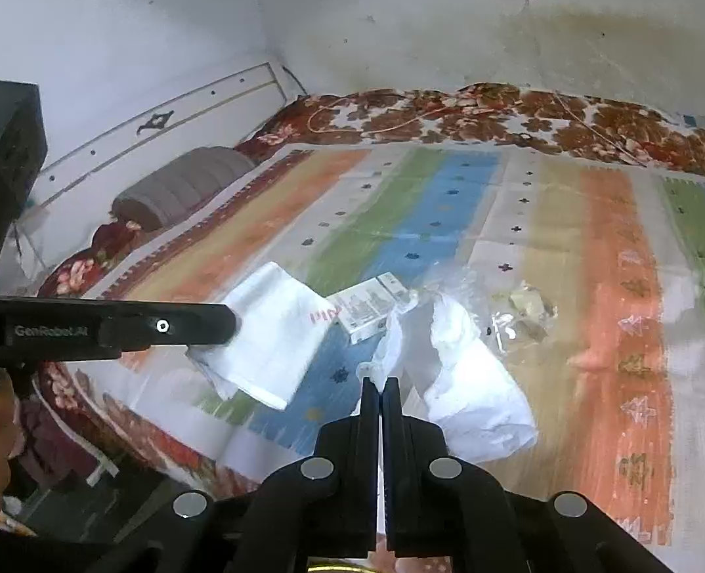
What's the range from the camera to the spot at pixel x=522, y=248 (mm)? Roughly 566 millimeters.
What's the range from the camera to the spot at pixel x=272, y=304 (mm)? Roughly 198 millimeters.
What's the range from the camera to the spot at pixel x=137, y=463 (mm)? Roughly 820 millimeters.
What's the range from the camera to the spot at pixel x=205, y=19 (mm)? Roughly 1147 millimeters.
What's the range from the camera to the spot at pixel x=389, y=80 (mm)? Roughly 1291 millimeters.
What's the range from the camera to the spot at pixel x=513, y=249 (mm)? Roughly 571 millimeters.
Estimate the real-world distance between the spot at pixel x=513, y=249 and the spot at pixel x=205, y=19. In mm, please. Roughly 1321 millimeters.
